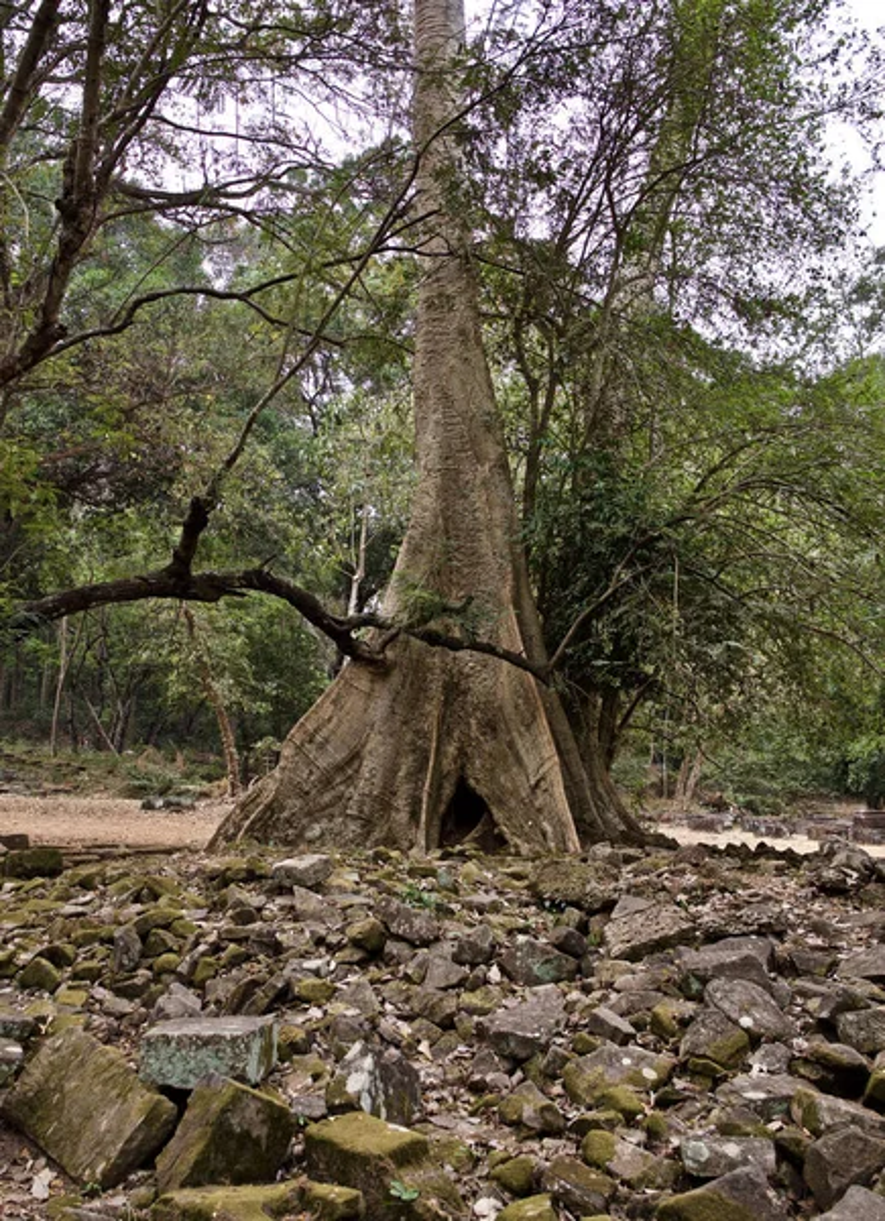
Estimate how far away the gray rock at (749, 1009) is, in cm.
301.8
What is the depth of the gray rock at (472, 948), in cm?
365.7
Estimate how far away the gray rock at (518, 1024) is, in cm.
308.6
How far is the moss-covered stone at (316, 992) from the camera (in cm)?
329.9
